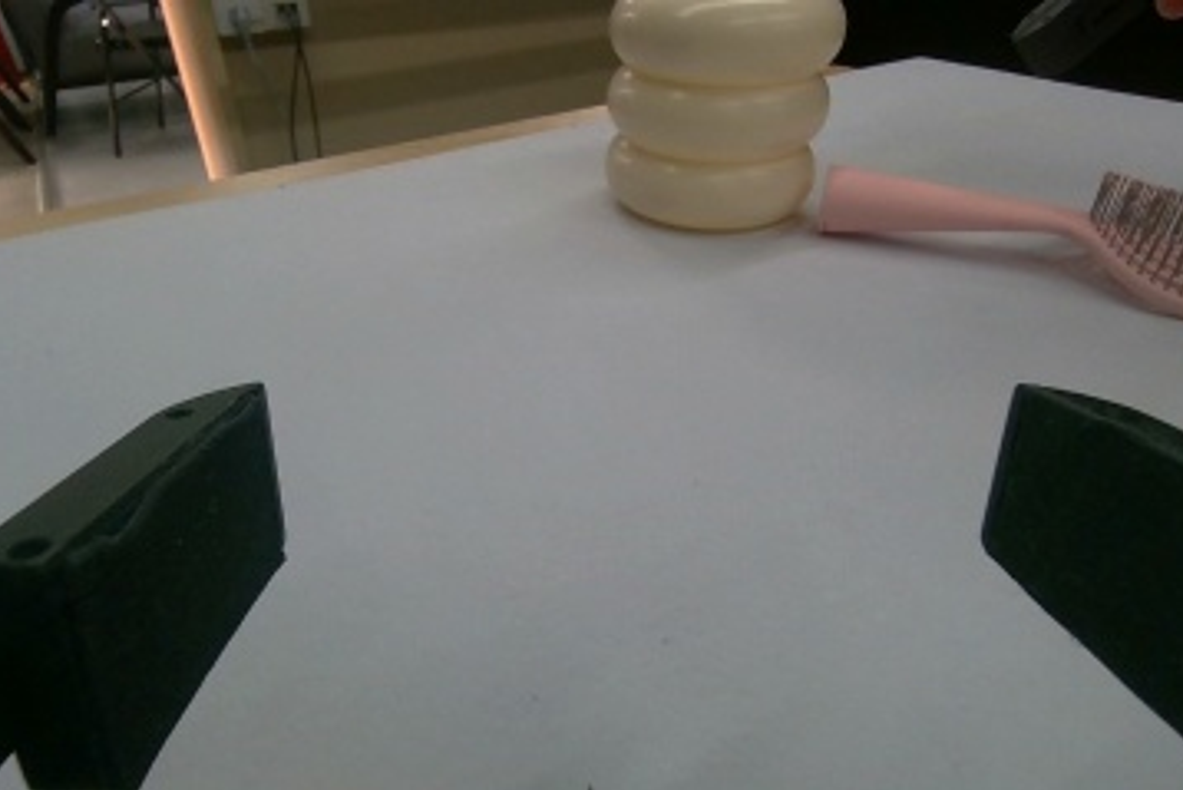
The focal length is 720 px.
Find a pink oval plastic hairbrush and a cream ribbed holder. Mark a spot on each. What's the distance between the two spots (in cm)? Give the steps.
Pink oval plastic hairbrush: at (1171, 239), depth ≈ 28.7 cm
Cream ribbed holder: at (718, 90), depth ≈ 30.3 cm
Offset across the image ≈ 19.1 cm
Depth offset = 30.3 − 28.7 = 1.6 cm
Distance = √(offset across the image² + depth offset²) = √(19.1² + 1.6²) = 19.2 cm
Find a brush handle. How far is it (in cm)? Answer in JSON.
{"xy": [874, 203], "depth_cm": 31.9}
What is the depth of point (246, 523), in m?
0.081
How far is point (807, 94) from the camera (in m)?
0.310
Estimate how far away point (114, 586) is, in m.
0.060
